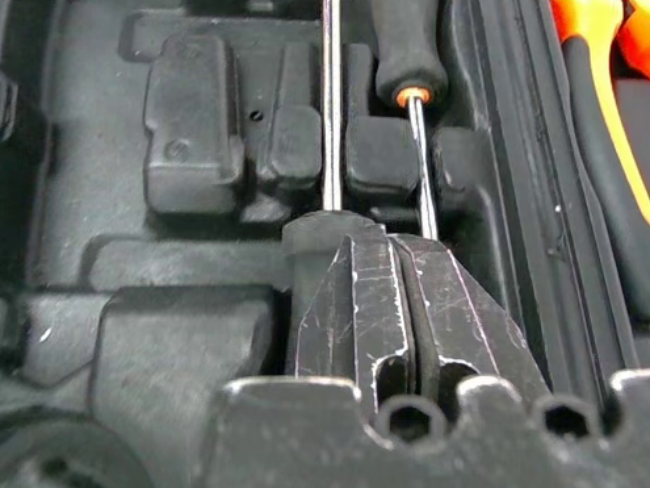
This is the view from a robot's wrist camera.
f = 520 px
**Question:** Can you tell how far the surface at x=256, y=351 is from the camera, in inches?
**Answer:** About 4.0 inches.

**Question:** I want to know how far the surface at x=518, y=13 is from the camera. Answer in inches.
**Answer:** That's 5.2 inches.

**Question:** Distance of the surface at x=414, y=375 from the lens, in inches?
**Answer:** Around 2.6 inches.

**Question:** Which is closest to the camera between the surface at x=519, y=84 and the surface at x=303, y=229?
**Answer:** Pretty sure it's the surface at x=303, y=229.

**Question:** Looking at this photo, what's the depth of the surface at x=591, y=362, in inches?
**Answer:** That's 3.9 inches.

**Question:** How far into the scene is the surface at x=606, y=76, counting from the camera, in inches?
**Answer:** Depth: 5.2 inches.

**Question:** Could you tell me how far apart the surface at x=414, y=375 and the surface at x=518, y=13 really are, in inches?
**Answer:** Somewhere around 4.3 inches.

